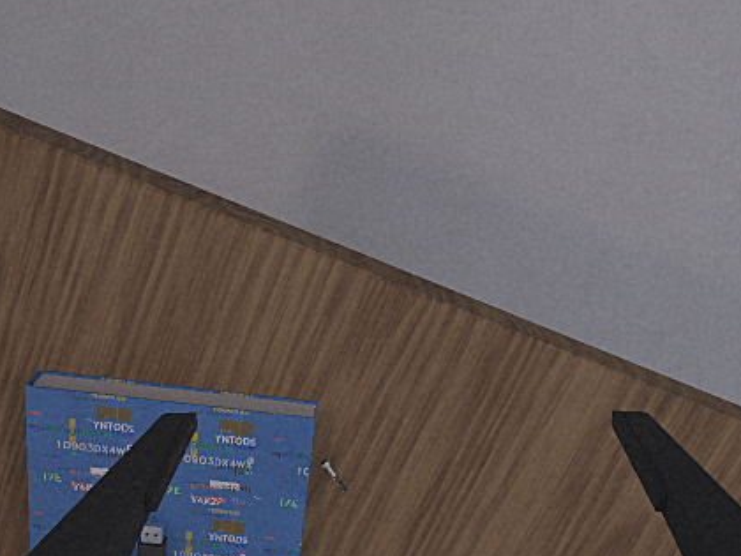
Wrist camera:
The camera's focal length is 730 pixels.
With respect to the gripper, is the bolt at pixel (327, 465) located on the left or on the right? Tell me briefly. Left, as far as I can tell.
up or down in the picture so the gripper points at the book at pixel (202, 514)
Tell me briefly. Looks like down.
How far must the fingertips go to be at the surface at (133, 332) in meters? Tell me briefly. Roughly 0.289m.
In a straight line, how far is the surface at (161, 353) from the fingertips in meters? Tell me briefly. 0.286m, roughly.
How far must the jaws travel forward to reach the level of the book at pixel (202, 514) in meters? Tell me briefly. Estimated 0.214m.
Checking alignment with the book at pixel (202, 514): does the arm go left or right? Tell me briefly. Left!
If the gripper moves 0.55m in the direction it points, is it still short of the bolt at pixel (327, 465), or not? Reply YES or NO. NO.
